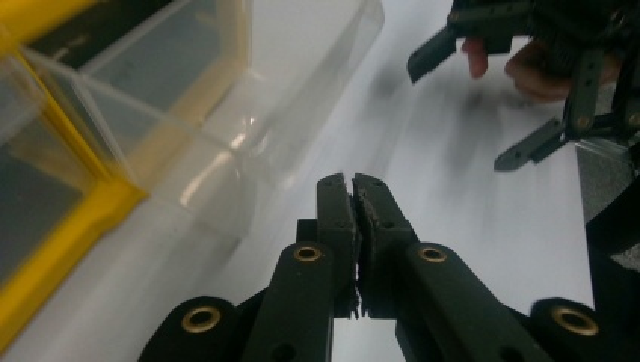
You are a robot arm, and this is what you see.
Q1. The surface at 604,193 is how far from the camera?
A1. 40.9 in

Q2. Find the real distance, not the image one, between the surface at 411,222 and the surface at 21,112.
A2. 8.0 in

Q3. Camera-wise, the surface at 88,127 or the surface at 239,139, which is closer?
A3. the surface at 88,127

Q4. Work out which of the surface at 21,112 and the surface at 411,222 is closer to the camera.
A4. the surface at 21,112

